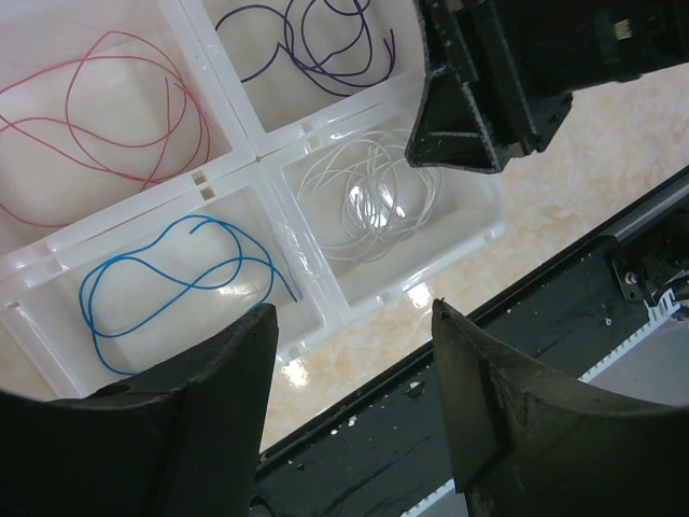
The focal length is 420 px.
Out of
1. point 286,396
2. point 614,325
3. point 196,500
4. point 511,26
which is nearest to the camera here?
point 196,500

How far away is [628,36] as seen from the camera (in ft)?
0.532

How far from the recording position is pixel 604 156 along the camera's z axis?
1.414ft

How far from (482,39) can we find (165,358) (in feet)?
0.957

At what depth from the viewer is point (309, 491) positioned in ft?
1.196

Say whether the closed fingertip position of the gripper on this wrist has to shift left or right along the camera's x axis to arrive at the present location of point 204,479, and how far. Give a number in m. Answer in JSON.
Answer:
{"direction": "left", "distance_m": 0.029}

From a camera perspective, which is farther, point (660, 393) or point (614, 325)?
point (660, 393)

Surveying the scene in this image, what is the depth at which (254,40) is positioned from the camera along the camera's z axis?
0.308 metres

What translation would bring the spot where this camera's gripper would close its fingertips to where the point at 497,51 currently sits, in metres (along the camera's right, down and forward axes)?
(0.065, -0.112, 0.037)

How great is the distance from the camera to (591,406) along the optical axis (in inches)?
2.37

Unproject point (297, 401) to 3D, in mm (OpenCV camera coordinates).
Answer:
(-44, 120, 355)

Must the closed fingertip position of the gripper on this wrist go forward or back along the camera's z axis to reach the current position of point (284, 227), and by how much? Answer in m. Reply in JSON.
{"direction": "forward", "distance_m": 0.106}

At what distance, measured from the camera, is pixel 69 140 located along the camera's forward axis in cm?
27.9

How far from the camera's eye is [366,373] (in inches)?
14.70

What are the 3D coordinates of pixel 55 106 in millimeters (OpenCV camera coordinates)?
(-194, -101, 274)

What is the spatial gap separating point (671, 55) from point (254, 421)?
7.87 inches

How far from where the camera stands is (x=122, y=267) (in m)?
0.298

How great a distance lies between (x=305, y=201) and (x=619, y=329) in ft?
1.224

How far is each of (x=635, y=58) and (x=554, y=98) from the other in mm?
47

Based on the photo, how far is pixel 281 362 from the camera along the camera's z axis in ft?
0.870

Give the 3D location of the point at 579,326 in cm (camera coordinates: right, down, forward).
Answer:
(24.2, 7.1, 43.9)

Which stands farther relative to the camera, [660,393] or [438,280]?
[660,393]

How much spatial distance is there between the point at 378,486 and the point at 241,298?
0.216 m

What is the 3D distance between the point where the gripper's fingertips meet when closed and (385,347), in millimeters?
237

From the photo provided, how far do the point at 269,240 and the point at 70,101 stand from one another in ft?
0.530

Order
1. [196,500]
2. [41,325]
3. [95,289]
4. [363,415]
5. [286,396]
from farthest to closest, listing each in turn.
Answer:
[363,415] → [286,396] → [95,289] → [41,325] → [196,500]

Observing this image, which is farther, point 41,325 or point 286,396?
point 286,396
